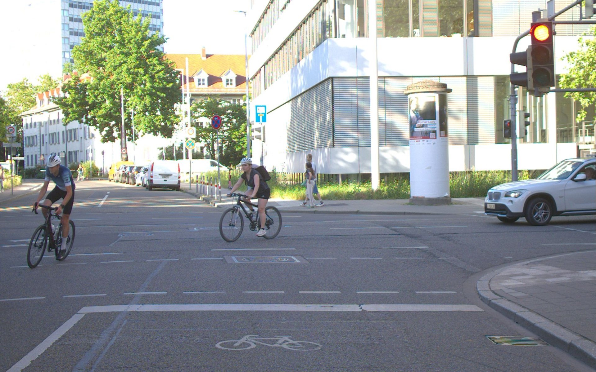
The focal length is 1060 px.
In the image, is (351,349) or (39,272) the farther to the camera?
(39,272)

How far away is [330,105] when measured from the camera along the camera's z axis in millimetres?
50566

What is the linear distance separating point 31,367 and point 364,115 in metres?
39.5

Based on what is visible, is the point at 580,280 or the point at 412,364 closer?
the point at 412,364

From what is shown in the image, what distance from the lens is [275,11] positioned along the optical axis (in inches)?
3114

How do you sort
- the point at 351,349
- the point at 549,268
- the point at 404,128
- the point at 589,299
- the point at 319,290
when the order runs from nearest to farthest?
the point at 351,349, the point at 589,299, the point at 319,290, the point at 549,268, the point at 404,128

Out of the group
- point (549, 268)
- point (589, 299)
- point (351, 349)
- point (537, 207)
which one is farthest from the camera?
point (537, 207)

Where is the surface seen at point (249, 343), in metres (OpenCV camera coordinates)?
(-0.41, 1.40, 9.25)

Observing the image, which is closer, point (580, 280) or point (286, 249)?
point (580, 280)

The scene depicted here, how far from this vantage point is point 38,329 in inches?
404

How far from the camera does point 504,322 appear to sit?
10.7 meters

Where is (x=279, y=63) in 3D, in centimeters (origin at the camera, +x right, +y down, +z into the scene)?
(-116, -854, 7675)

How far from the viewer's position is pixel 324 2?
166 feet

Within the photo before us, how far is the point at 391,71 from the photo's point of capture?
155ft

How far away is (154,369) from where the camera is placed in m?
8.16

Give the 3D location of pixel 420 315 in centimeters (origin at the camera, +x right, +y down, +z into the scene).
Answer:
(131, 139, 1120)

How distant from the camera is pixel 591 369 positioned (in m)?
8.43

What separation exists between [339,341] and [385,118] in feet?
112

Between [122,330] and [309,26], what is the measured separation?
5026cm

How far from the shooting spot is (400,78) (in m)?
47.3

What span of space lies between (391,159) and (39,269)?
32.1m

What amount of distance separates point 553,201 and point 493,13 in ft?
82.1

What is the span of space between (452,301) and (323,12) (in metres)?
41.7
